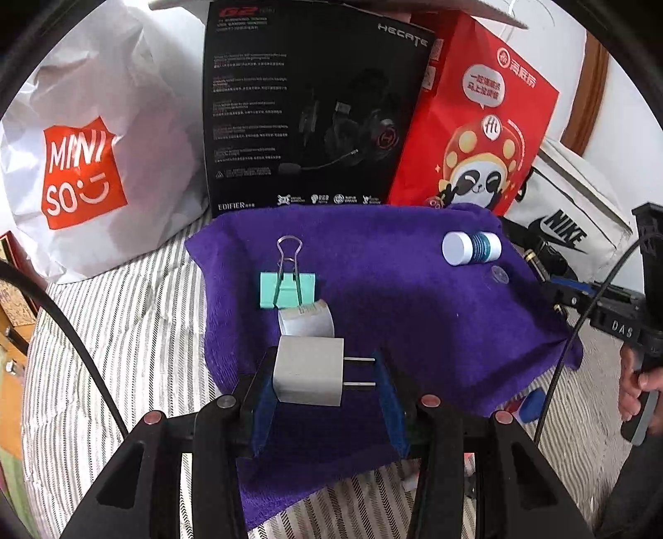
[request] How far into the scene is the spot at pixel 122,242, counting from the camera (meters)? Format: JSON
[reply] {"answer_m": 0.170}
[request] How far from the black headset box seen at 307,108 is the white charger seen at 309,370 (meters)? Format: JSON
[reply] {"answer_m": 0.215}
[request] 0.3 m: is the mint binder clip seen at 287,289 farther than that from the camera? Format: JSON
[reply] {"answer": false}
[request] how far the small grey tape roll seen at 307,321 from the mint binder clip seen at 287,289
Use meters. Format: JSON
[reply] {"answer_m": 0.039}
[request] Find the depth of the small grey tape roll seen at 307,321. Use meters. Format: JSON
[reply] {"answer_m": 0.157}
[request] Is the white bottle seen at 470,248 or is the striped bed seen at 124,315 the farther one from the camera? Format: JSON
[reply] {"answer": "white bottle"}
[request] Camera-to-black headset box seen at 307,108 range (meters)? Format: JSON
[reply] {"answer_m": 0.188}
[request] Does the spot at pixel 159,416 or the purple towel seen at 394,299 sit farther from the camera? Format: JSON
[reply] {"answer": "purple towel seen at 394,299"}
